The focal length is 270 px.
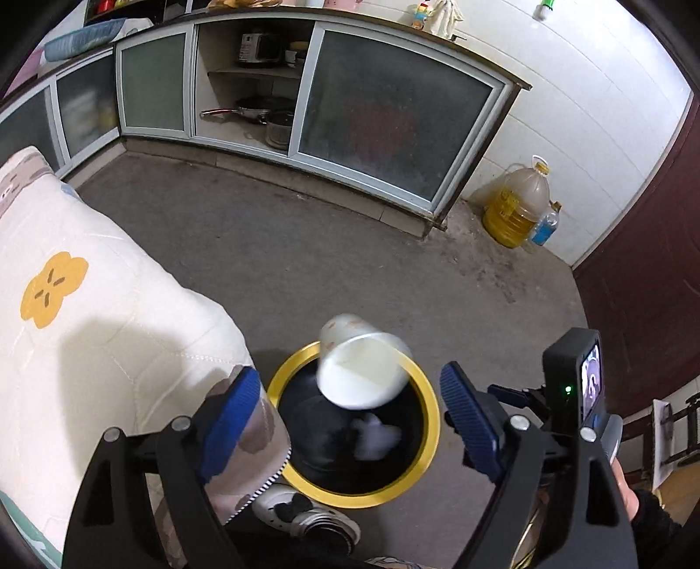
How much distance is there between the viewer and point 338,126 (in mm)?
795

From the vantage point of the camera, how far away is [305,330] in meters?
0.724

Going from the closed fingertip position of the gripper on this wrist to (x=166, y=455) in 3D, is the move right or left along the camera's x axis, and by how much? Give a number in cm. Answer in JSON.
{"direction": "left", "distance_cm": 5.1}

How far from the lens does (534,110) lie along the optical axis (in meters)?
0.836

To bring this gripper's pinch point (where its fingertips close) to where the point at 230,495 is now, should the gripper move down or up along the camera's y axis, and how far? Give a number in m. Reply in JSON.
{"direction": "down", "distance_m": 0.100}

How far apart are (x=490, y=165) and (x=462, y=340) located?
998 millimetres

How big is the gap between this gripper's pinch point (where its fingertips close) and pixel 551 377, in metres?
0.133

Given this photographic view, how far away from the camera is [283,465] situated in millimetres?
181

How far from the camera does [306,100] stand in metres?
0.724

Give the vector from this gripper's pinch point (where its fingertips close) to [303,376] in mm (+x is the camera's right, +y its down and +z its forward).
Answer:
(-76, 96, 302)

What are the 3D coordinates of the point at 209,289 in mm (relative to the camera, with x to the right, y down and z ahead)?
(-410, -24, 714)

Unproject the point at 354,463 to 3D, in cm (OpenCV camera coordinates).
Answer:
(1.0, 33.5, 47.2)

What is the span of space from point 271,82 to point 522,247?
5.513ft

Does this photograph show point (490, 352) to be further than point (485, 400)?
Yes

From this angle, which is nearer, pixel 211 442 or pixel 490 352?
pixel 211 442

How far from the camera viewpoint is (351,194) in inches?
38.89

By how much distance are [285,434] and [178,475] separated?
15.7 centimetres

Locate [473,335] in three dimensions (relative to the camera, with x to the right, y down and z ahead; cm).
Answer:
(42.8, 12.9, 85.7)

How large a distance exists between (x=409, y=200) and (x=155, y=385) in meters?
0.953

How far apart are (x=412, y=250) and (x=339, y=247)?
293mm

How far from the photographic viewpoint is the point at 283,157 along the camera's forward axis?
910mm

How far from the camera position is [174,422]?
68 mm

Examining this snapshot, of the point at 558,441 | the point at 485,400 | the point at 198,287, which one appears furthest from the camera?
the point at 198,287

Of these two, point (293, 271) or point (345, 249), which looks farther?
point (345, 249)

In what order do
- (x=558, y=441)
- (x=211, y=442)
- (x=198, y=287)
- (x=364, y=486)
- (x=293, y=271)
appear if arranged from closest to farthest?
(x=211, y=442) < (x=558, y=441) < (x=364, y=486) < (x=198, y=287) < (x=293, y=271)

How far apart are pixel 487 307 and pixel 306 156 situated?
90.5cm

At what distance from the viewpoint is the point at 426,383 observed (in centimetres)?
41.7
